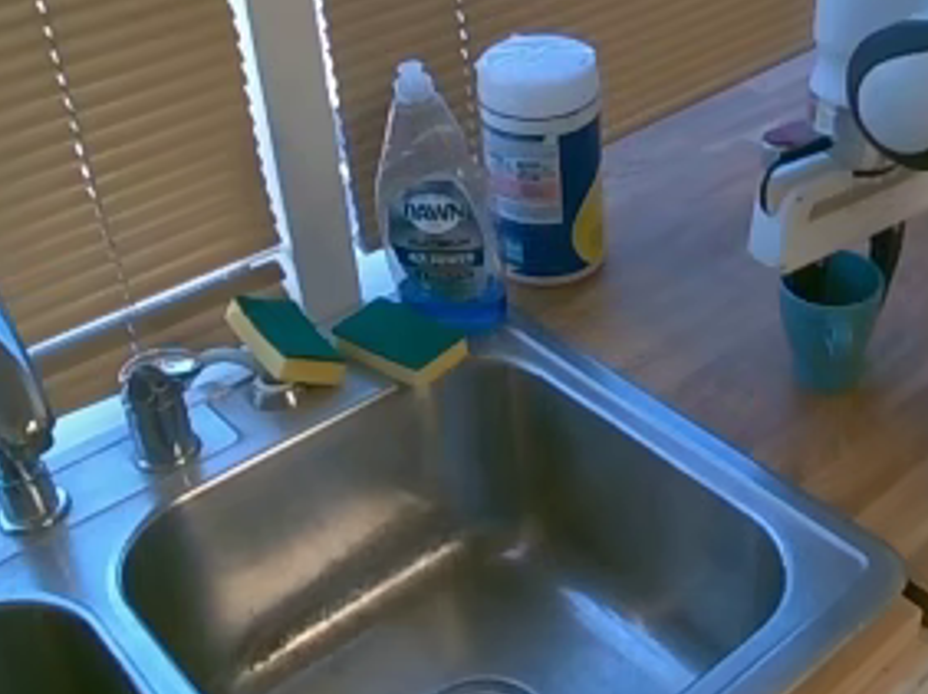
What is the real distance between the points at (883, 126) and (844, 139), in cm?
13.1
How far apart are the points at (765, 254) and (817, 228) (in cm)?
4.6
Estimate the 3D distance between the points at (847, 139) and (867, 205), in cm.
7.6
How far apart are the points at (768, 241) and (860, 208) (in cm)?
8.8
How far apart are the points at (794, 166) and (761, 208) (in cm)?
4.1
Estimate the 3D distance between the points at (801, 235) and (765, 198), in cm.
4.4
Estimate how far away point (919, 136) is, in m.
0.839
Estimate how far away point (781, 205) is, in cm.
97.4
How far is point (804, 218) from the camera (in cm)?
98.9
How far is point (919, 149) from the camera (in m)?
0.846
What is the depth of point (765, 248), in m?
0.994
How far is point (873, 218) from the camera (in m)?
1.045
